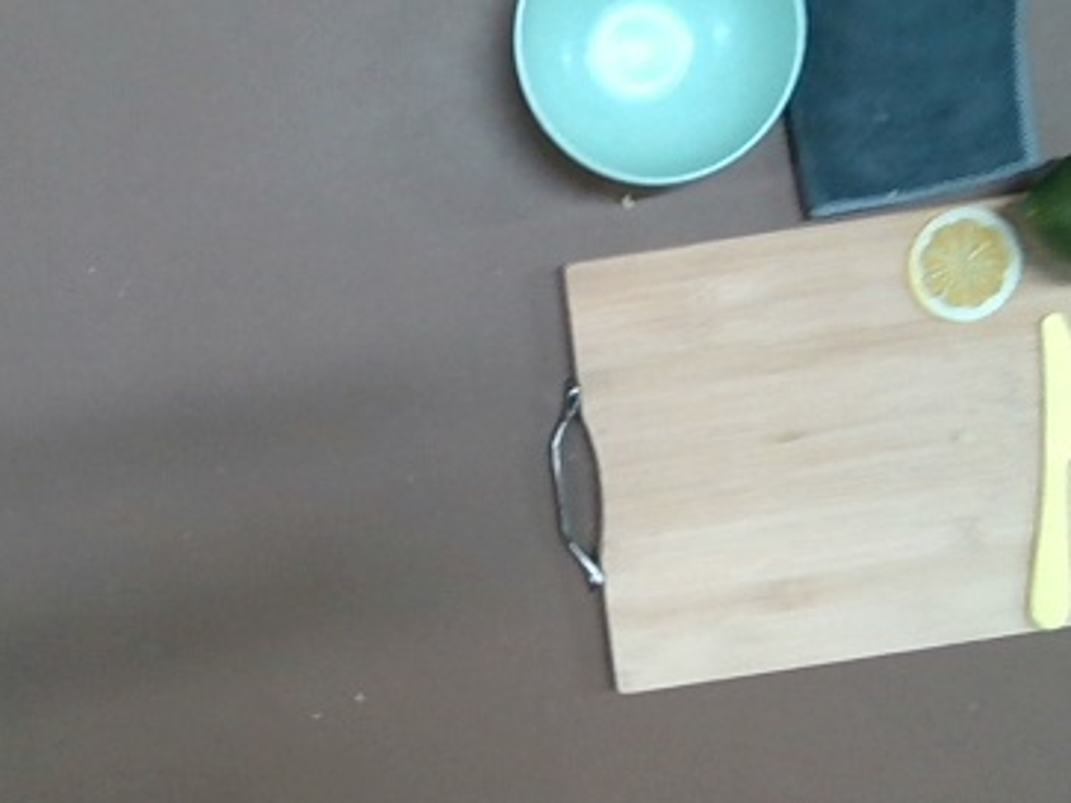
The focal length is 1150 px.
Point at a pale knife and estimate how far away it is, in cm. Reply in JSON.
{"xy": [1063, 382], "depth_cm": 59.9}
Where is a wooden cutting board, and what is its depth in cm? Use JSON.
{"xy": [812, 447], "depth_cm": 60.5}
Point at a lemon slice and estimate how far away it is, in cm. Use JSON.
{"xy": [963, 255], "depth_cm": 58.3}
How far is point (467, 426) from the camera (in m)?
0.61
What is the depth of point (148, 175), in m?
0.58
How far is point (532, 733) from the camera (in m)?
0.64
